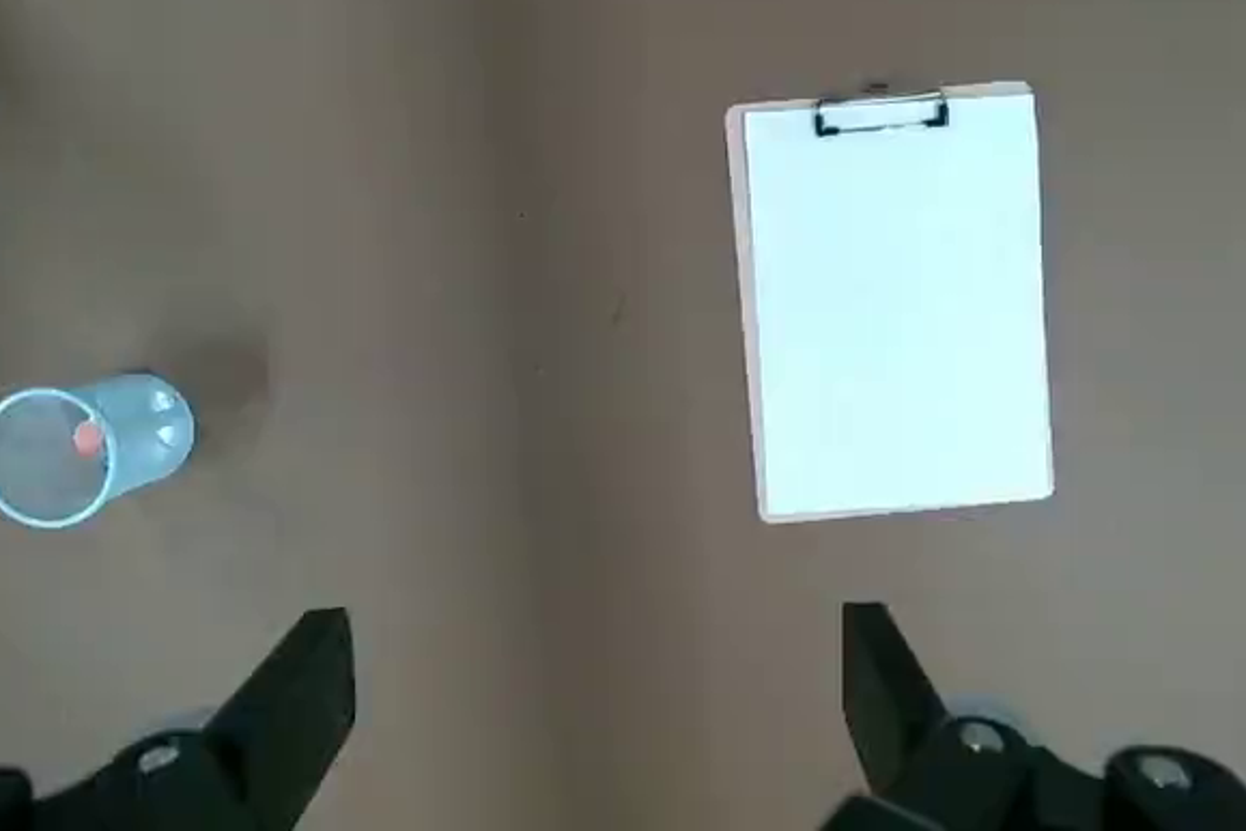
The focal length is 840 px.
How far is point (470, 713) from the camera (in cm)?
63.3
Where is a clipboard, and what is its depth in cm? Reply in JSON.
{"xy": [896, 304], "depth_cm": 61.5}
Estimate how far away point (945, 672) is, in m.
0.631
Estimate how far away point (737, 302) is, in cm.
61.5
